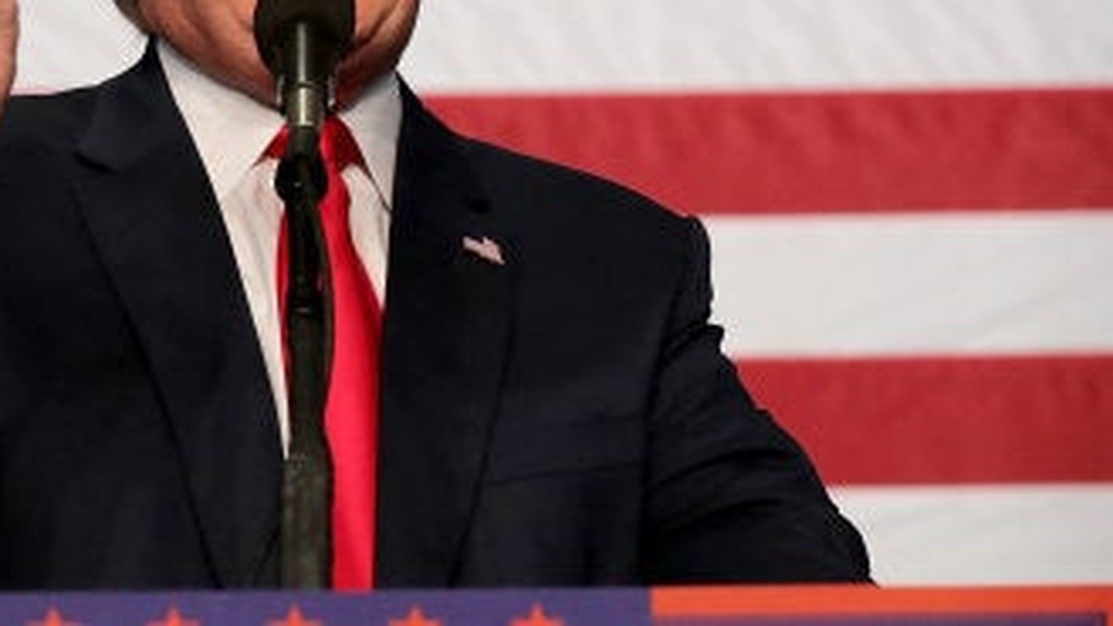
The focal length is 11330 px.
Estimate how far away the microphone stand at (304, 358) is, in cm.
487.6
